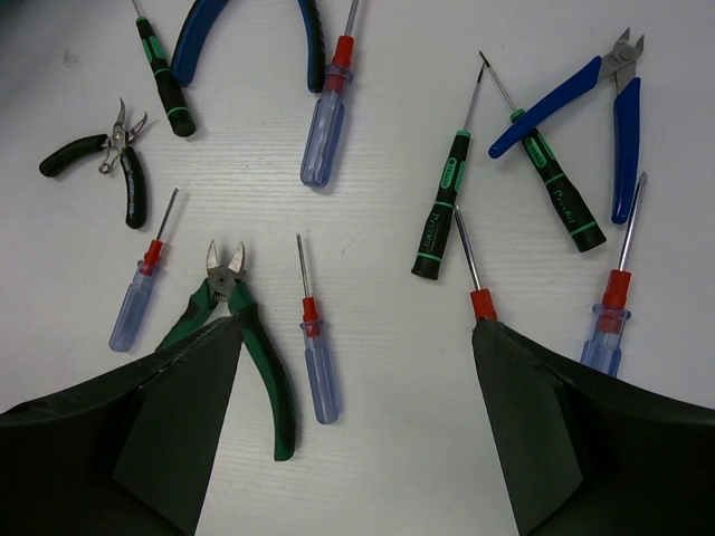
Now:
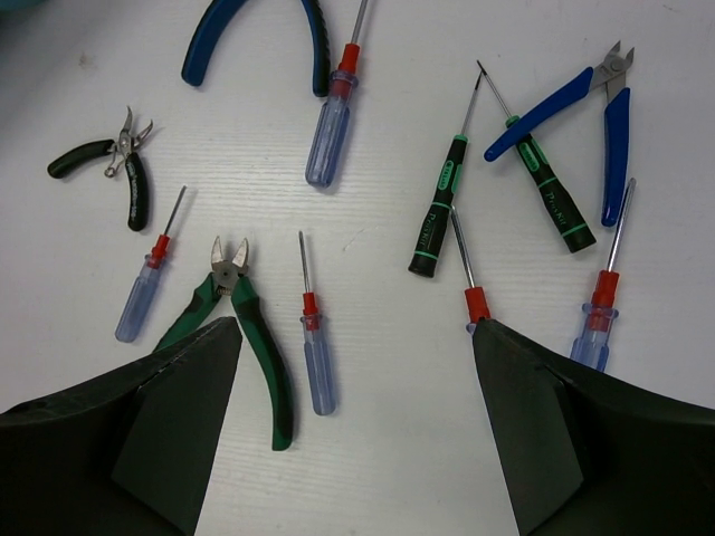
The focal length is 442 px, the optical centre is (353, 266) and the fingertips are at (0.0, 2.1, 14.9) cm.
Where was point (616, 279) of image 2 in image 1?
[627, 279]
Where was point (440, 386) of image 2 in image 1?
[446, 392]
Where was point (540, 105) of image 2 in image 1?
[546, 98]
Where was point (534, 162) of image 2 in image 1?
[541, 158]
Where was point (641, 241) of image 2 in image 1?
[654, 238]
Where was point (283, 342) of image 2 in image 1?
[283, 349]
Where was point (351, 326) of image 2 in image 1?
[353, 331]
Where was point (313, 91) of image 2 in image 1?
[308, 86]
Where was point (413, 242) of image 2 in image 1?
[415, 244]
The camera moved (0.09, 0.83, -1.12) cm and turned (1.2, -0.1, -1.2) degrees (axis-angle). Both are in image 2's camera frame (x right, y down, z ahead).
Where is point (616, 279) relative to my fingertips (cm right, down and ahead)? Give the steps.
Same point in image 1: (627, 279)
Lens distortion: small
With the camera's turn undone = (627, 279) rotated by (-1.2, 0.1, 1.2) degrees = (628, 294)
Parallax in y = 294 - 279 = 15 px
Pixels from centre = 294 - 266 = 28 px
Depth = (focal length * move down - pixels from centre * move ahead) / parallax = (442 * 0.83 - 28 * (-1.12)) / 15 = (366.86 - (-31.36)) / 15 = 398.22 / 15 = 26.5 cm
Right of the camera = (x - centre x) * depth / focal length = (616 - 353) * 26.5 / 442 = 15.8 cm
Down from the camera = (y - centre y) * depth / focal length = (279 - 266) * 26.5 / 442 = 0.8 cm
Offset = (right, down, depth) - fingertips = (15.8, 0.8, 26.5) - (0.0, 2.1, 14.9) = (15.8, -1.3, 11.6) cm
Between the fingers? no
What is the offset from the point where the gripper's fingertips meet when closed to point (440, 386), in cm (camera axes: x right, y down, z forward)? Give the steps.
Same point in image 1: (446, 392)
Lens distortion: small
With the camera's turn undone = (446, 392) rotated by (-1.2, 0.1, 1.2) degrees = (445, 404)
Parallax in y = 404 - 386 = 18 px
Pixels from centre = 404 - 266 = 138 px
Depth = (focal length * move down - pixels from centre * move ahead) / parallax = (442 * 0.83 - 138 * (-1.12)) / 18 = (366.86 - (-154.56)) / 18 = 521.42 / 18 = 29.0 cm
Right of the camera = (x - centre x) * depth / focal length = (440 - 353) * 29.0 / 442 = 5.7 cm
Down from the camera = (y - centre y) * depth / focal length = (386 - 266) * 29.0 / 442 = 7.9 cm
Offset = (right, down, depth) - fingertips = (5.7, 7.9, 29.0) - (0.0, 2.1, 14.9) = (5.7, 5.8, 14.1) cm
Between the fingers? no
